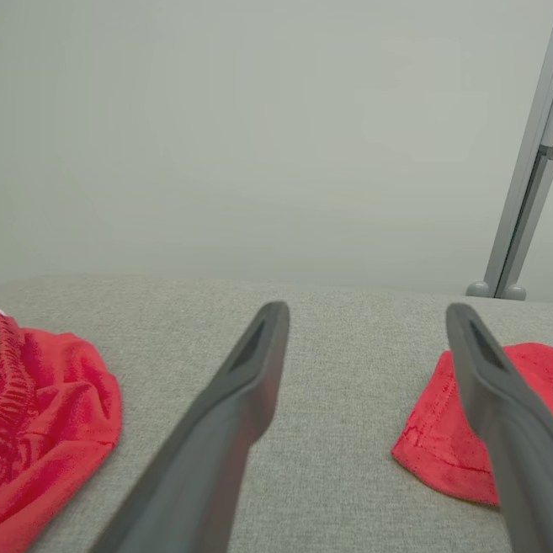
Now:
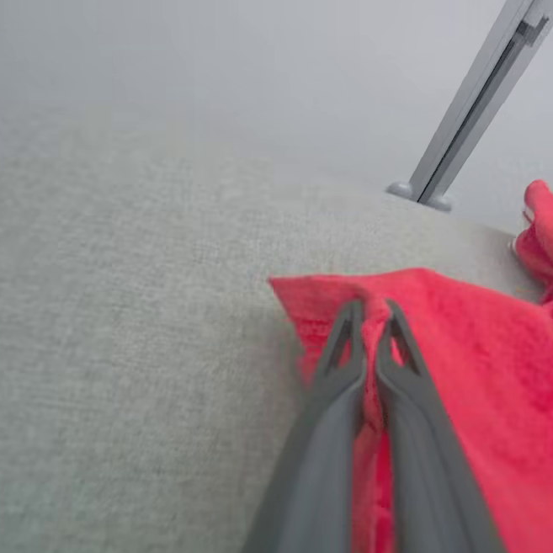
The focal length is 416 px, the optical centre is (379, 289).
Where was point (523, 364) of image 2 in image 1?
out of view
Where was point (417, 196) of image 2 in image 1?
[493, 290]
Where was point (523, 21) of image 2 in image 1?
[541, 145]
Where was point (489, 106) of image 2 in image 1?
[532, 210]
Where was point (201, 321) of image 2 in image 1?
[383, 391]
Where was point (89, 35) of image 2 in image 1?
[242, 235]
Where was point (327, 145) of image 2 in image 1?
[412, 269]
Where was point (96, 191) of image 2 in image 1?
[307, 333]
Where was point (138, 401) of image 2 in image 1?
[368, 430]
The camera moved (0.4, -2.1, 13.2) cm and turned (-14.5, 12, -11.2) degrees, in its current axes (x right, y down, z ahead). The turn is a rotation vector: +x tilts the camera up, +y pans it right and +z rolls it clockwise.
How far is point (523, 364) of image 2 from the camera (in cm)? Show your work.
Match in image 1: out of view, so can't triangulate
Estimated depth ≈ 15.6 cm
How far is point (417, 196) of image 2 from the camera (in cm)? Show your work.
Match in image 1: (493, 290)
Lens distortion: small
With the camera's turn undone = (493, 290) rotated by (14.5, -12, 11.2) degrees = (413, 198)
Disparity in x = 413 − 417 = -4 px, too small to triangulate
Estimated depth ≈ 62.5 cm
